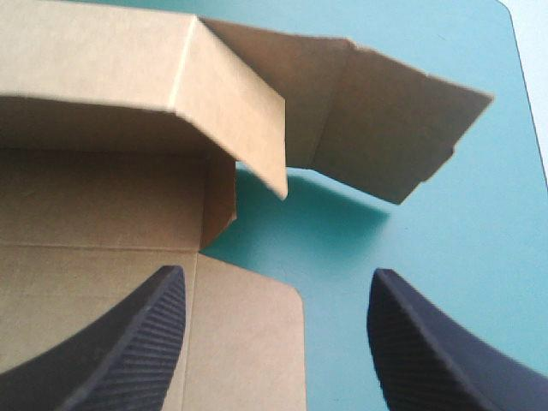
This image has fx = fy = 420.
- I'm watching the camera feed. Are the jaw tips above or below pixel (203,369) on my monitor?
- The jaw tips appear above pixel (203,369) in the image.
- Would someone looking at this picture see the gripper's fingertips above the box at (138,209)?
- No.
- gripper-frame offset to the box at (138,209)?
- Go 12.7 centimeters left, 8.6 centimeters down and 25.6 centimeters forward.
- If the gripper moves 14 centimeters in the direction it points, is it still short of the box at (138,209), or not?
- Yes
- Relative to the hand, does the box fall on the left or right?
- Looks like left.
